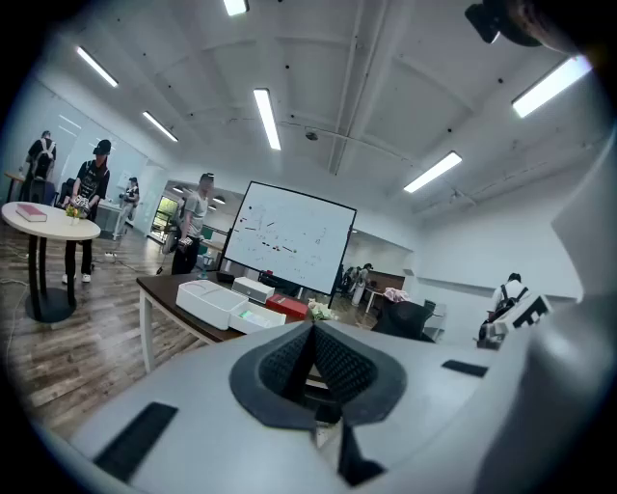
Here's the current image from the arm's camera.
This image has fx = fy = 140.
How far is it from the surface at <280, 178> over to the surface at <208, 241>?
228 cm

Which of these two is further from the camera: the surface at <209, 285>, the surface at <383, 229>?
The more distant is the surface at <383, 229>.

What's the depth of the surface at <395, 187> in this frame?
Approximately 326 cm.

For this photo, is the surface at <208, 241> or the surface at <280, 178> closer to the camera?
It looks like the surface at <208, 241> is nearer.

